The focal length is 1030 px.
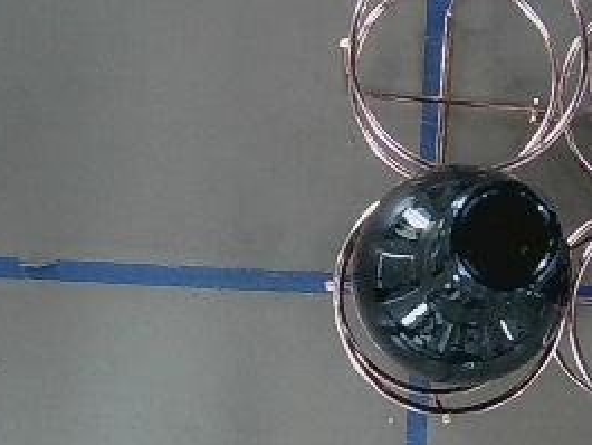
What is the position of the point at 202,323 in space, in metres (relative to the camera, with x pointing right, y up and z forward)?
(-0.044, -0.048, 0.493)

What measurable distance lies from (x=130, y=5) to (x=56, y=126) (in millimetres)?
65

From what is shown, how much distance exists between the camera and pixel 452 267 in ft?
0.779

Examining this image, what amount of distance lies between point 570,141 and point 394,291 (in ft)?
0.564

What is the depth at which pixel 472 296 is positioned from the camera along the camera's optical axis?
0.802ft

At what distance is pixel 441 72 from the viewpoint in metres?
0.486

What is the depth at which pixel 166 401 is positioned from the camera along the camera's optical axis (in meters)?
0.494

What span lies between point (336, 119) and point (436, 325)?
198 mm

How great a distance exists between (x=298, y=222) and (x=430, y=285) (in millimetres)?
193

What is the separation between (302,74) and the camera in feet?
1.615

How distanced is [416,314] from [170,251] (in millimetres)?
206

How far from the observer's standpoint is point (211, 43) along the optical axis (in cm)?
49.6

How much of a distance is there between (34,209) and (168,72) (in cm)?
8.9

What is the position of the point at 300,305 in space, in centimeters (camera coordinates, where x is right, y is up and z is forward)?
(0.2, -3.9, 49.0)

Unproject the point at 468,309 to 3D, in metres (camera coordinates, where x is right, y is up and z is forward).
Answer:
(0.050, -0.025, 0.300)

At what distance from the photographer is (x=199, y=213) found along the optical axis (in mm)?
495

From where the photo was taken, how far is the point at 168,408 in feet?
1.620

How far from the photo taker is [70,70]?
1.644 ft
